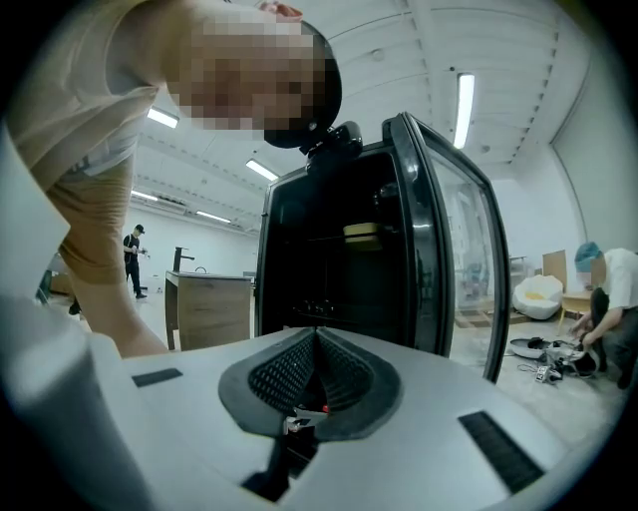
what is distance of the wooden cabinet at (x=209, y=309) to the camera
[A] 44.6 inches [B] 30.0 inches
B
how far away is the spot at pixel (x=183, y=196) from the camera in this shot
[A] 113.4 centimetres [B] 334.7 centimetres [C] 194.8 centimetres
B
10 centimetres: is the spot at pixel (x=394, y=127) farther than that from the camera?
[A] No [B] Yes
B
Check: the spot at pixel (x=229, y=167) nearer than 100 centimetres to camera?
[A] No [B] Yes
A
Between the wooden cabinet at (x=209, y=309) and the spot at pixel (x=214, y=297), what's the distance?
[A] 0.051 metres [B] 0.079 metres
B
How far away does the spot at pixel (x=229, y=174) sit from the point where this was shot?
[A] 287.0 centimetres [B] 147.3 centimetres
A
